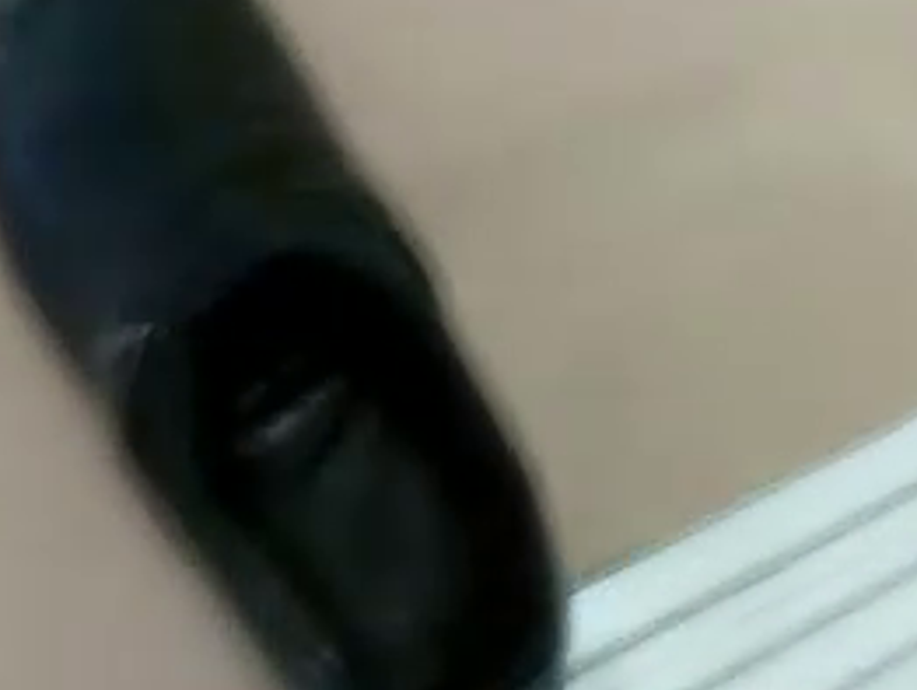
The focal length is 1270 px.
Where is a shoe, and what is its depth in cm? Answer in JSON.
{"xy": [197, 232], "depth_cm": 25.4}
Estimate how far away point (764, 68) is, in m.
0.37
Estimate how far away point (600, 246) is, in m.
0.36
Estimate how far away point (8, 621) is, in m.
0.33
